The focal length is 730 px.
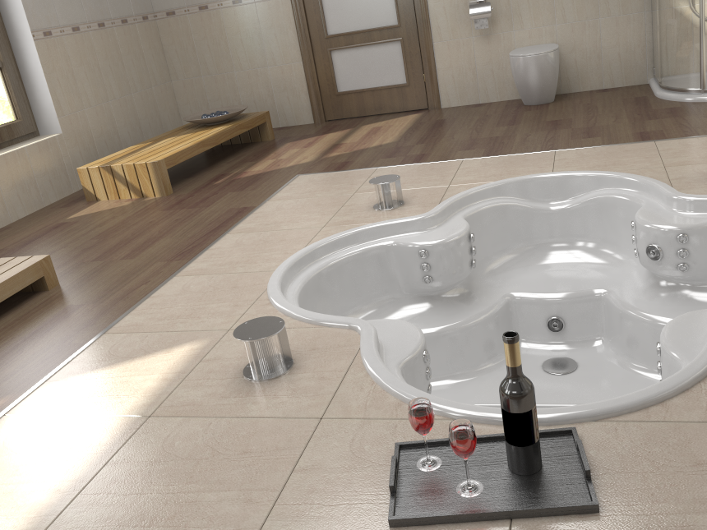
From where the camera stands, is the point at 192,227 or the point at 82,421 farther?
the point at 192,227

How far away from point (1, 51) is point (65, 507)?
3.88m

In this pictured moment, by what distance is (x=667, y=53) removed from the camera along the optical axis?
4531 mm

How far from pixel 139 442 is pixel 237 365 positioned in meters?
0.40

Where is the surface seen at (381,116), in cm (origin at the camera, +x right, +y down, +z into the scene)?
(22, -119, 579)

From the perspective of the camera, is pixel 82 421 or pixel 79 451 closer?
pixel 79 451

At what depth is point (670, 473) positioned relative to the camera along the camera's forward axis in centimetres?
143

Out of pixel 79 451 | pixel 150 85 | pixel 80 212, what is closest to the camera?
pixel 79 451

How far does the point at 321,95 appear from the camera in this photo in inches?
233

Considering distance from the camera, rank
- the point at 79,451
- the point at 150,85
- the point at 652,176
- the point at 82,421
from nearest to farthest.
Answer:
the point at 79,451 → the point at 82,421 → the point at 652,176 → the point at 150,85

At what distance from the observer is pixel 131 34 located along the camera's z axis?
5.72 m

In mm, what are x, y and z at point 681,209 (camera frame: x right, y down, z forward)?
(1297, -217, 2842)

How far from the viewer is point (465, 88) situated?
5.55 metres

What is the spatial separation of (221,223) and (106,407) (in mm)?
1683

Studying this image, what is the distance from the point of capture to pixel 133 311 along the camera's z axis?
2748mm

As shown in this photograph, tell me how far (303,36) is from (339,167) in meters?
1.85

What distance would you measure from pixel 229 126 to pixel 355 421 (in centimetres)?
371

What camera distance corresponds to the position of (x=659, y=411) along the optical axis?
1622 millimetres

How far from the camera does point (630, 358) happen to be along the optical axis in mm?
2973

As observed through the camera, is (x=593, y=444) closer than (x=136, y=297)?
Yes

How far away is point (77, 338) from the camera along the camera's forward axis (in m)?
2.61

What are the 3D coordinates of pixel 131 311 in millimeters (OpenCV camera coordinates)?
(-831, 174, 2753)

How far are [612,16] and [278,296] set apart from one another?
148 inches
